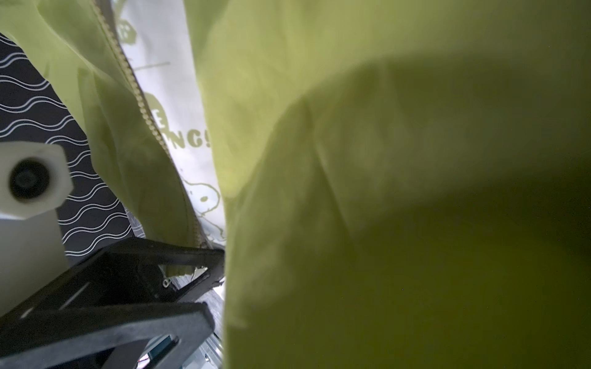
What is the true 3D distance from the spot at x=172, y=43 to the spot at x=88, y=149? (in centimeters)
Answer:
approx. 63.3 centimetres
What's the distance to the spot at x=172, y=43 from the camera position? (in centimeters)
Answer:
approx. 7.6 centimetres
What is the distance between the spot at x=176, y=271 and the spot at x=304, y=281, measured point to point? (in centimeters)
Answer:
approx. 12.1 centimetres
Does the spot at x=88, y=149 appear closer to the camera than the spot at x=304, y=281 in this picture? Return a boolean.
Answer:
false
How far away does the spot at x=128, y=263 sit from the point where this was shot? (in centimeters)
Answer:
approx. 13.6 centimetres
